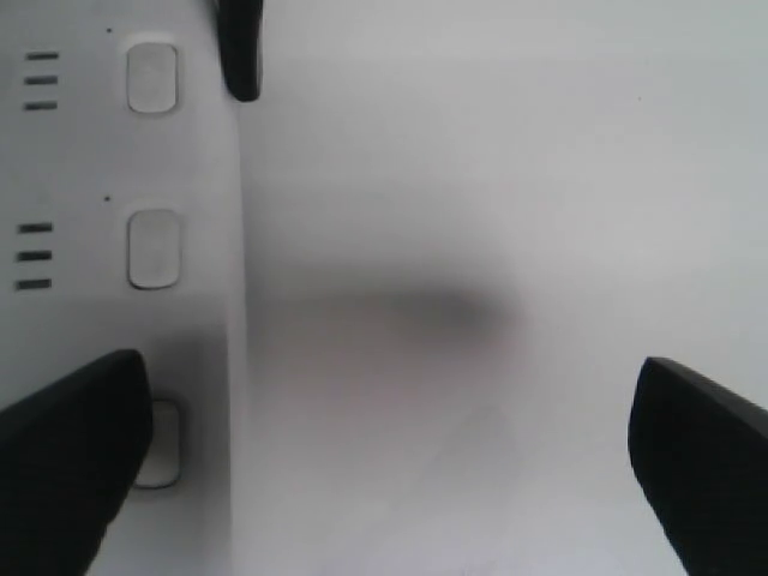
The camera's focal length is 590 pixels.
- left or right the switch at pixel [161, 445]: left
